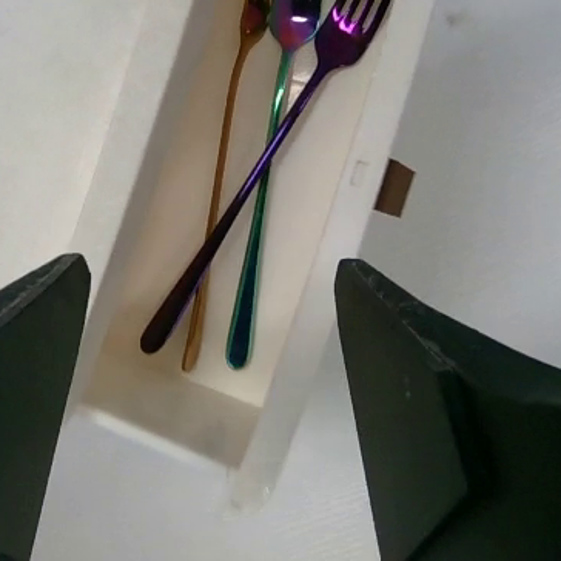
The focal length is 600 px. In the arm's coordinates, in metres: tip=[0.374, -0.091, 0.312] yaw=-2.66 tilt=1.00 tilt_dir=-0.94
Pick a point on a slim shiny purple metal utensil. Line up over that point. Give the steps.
Slim shiny purple metal utensil: at (347, 33)
Going straight down, the gripper lands at: (289, 266)
Offset right in the picture ≈ 0.029 m
Offset up in the picture ≈ 0.100 m
Picture right, in the arm's axes = (cos(yaw), sin(yaw)) = (cos(-2.66), sin(-2.66)) = (-0.886, -0.463)
Picture up, in the arm's axes = (-sin(yaw), cos(yaw)) = (0.463, -0.886)
Move = offset right * picture right + offset up * picture up = 0.029 * (-0.886, -0.463) + 0.100 * (0.463, -0.886) = (0.021, -0.102) m
New position = tip + move = (0.374, -0.091) + (0.021, -0.102) = (0.395, -0.193) m
Length of the move = sqrt(0.021^2 + (-0.102)^2) = 0.104 m
Already lined up (within 0.02 m)? 0.104 >= 0.02, so no
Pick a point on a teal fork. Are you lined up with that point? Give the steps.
Teal fork: at (295, 17)
Going straight down, the gripper lands at: (289, 266)
Offset right in the picture ≈ 0.006 m
Offset up in the picture ≈ 0.109 m
Picture right, in the arm's axes = (cos(yaw), sin(yaw)) = (cos(-2.66), sin(-2.66)) = (-0.886, -0.463)
Picture up, in the arm's axes = (-sin(yaw), cos(yaw)) = (0.463, -0.886)
Move = offset right * picture right + offset up * picture up = 0.006 * (-0.886, -0.463) + 0.109 * (0.463, -0.886) = (0.045, -0.099) m
New position = tip + move = (0.374, -0.091) + (0.045, -0.099) = (0.419, -0.190) m
Length of the move = sqrt(0.045^2 + (-0.099)^2) = 0.109 m
Lined up (within 0.02 m)? 0.109 >= 0.02, so no
